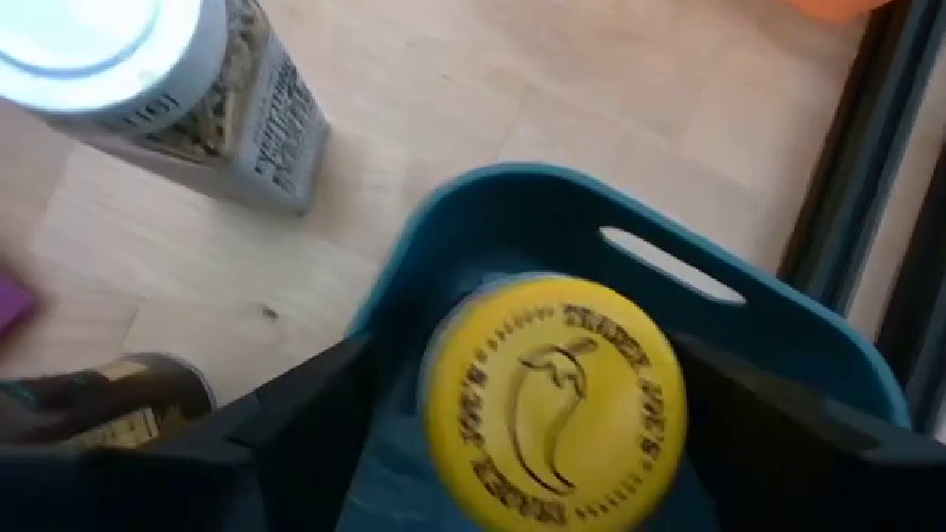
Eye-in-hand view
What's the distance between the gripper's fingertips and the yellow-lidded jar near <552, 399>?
It's 26 mm.
